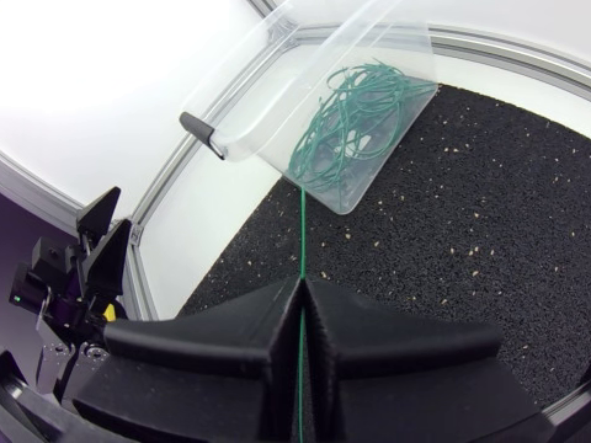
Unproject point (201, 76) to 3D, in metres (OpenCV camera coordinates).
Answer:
(-0.241, -0.361, 0.611)

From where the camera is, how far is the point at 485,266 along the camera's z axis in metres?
0.209

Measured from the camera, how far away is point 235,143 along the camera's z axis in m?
0.179

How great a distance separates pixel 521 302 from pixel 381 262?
0.483ft

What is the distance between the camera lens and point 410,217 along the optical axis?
27.3cm

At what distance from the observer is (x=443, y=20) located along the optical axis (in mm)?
316

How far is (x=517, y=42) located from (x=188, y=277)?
64.0cm

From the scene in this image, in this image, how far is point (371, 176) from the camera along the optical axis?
308mm

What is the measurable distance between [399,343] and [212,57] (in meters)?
0.742

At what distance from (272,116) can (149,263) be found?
0.535 meters

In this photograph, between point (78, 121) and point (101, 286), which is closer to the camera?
point (101, 286)

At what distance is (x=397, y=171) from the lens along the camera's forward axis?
304 millimetres

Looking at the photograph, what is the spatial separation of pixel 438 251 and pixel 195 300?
353 mm

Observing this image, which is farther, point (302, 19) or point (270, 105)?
point (302, 19)

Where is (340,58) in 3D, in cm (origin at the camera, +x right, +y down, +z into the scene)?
(3.2, -11.9, 17.8)

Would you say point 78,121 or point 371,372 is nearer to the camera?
point 371,372

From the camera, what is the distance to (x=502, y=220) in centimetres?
21.2

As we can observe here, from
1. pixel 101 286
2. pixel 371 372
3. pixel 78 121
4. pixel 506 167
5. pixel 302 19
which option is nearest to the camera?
pixel 371 372

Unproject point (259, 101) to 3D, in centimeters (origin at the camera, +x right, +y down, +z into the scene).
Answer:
(-4.9, -15.7, 34.1)

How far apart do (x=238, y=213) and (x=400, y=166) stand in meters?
0.263

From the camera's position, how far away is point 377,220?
0.294 m

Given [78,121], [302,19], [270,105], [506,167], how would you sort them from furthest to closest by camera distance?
1. [78,121]
2. [302,19]
3. [506,167]
4. [270,105]

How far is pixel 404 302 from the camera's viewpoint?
0.242 m
